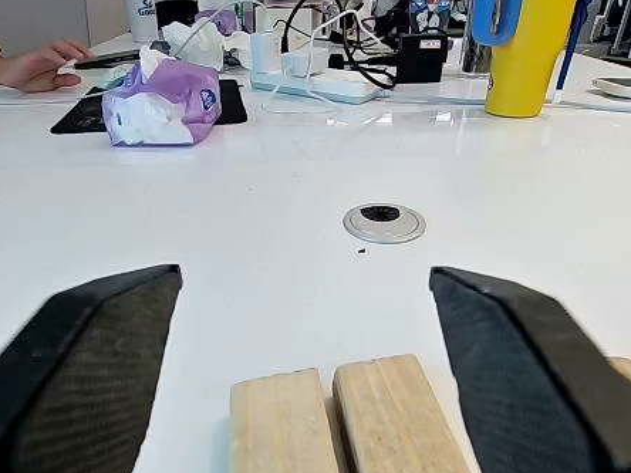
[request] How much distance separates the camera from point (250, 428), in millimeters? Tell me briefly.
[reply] Maybe 149 millimeters.
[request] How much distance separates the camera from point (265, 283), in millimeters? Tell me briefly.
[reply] Maybe 256 millimeters.
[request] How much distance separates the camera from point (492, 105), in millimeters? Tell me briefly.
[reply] Maybe 578 millimeters.
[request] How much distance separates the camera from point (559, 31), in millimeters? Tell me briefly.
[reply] Maybe 517 millimeters.
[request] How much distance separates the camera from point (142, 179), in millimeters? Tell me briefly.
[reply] Maybe 395 millimeters.
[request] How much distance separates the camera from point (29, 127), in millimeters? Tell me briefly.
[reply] Maybe 546 millimeters.
